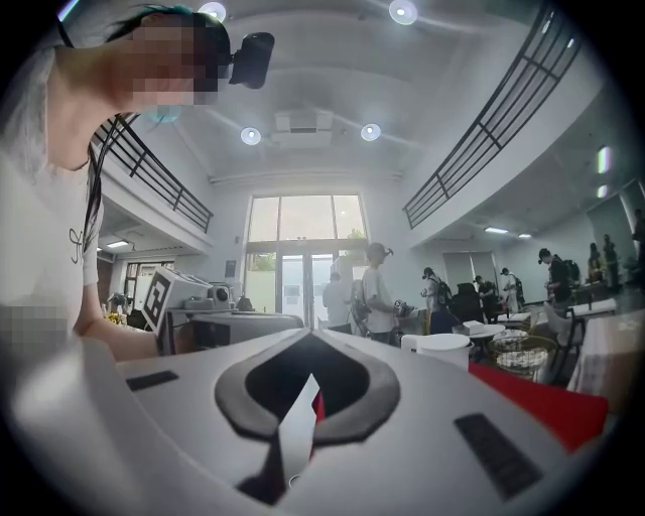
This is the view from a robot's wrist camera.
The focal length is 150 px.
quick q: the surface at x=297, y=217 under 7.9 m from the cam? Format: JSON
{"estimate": true}

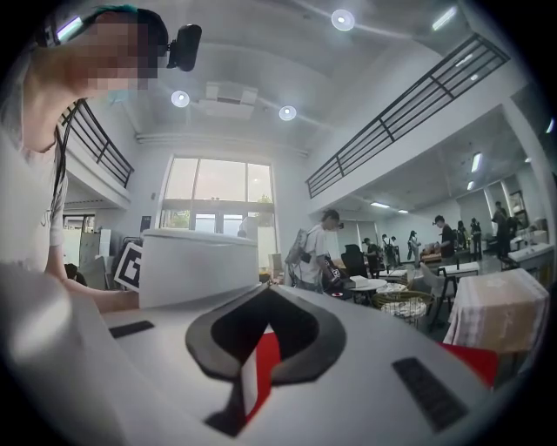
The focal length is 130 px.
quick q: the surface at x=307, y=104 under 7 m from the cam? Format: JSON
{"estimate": true}

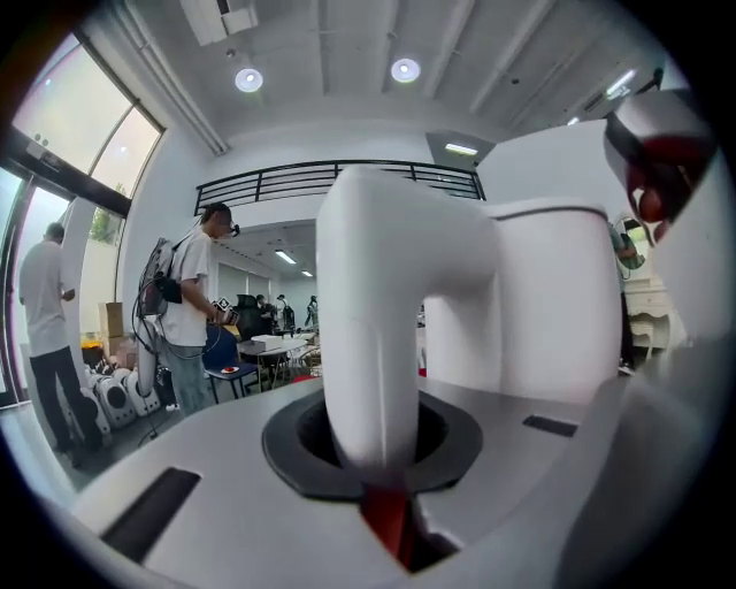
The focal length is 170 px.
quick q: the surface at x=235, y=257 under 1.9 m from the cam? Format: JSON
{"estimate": false}

